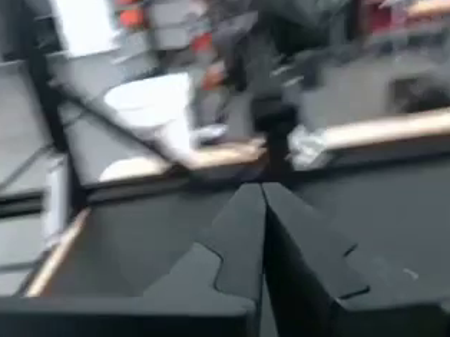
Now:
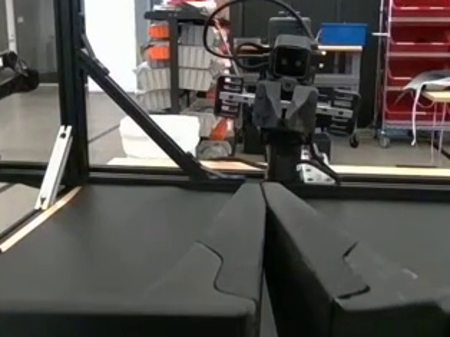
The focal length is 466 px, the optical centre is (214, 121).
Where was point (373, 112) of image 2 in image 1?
[358, 26]
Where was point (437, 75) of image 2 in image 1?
out of view
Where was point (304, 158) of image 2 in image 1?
[295, 141]
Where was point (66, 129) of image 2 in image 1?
[60, 160]
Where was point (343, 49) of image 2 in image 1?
out of view
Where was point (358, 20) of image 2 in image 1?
out of view
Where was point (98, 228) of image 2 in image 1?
on the gripper
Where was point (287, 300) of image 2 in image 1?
on the gripper
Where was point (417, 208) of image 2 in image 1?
on the gripper
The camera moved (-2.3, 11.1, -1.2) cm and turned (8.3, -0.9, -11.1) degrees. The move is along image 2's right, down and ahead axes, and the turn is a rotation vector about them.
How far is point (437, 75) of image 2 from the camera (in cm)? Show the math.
Same point in image 1: out of view, so can't triangulate
Depth by eye: about 274.5 cm
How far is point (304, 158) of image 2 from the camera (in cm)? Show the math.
Same point in image 1: (295, 141)
Lens distortion: small
Without the rotation = (295, 141) rotated by (-8.3, 0.9, 11.1) degrees = (292, 226)
Parallax in y = 226 - 158 = 68 px
Pixels from centre = 226 - 121 = 105 px
Depth = (focal length * move down - pixels from centre * move ahead) / parallax = (466 * 11.1 - 105 * (-1.2)) / 68 = (5172.6 - (-126)) / 68 = 5298.6 / 68 = 77.9 cm
